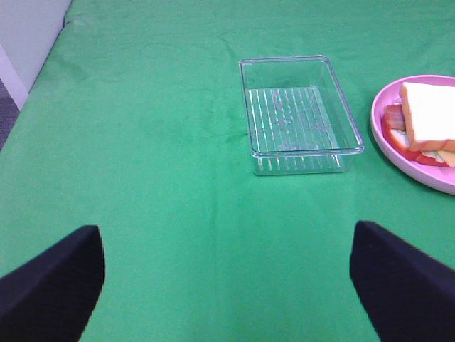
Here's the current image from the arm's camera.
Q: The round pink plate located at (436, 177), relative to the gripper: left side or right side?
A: right
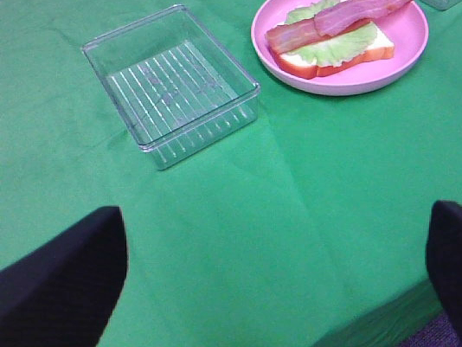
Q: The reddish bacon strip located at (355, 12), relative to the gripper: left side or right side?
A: right
